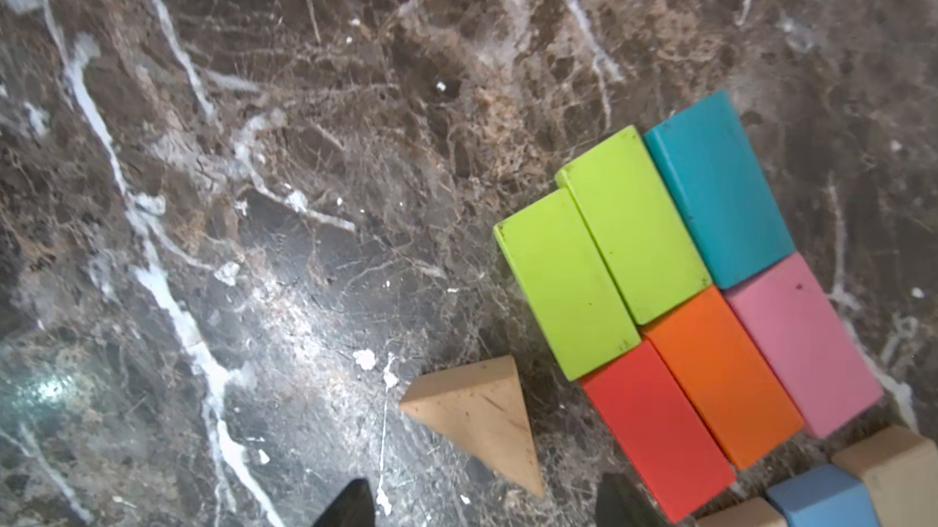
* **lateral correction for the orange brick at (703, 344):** right
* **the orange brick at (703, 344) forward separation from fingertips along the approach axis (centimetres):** 5.0
